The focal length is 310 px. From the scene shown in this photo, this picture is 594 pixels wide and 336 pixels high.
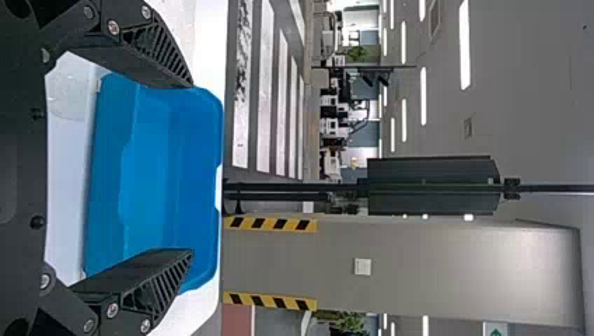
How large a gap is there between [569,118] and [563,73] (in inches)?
14.43

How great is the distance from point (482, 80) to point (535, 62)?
1.101 metres

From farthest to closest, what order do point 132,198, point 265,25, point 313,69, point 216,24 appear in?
point 313,69 > point 265,25 > point 216,24 > point 132,198

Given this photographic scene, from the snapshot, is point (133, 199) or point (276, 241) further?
point (276, 241)

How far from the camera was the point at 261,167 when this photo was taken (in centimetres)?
369.4

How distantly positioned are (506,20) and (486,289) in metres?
2.792

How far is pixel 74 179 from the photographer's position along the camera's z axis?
0.336 meters

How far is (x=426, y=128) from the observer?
21.232 feet

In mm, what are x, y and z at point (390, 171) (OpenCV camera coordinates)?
(510, 29, 1756)

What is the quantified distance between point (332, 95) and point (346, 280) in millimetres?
6748

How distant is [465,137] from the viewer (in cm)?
430.4

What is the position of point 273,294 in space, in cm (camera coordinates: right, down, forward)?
(-22.7, 104.4, 246.6)

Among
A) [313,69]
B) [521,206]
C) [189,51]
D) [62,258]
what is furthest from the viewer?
[313,69]

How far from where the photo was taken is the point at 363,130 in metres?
8.798

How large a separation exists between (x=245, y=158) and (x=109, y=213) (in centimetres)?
285.7

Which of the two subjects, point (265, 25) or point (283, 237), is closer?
point (283, 237)

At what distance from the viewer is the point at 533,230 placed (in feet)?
7.287

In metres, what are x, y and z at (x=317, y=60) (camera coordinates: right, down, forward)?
(0.391, -2.663, 7.650)

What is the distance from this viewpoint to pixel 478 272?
7.377 ft

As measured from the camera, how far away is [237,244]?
100.48 inches

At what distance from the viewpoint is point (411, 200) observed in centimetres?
172.8

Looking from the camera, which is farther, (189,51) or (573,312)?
(573,312)

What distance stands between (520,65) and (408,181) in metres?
2.258
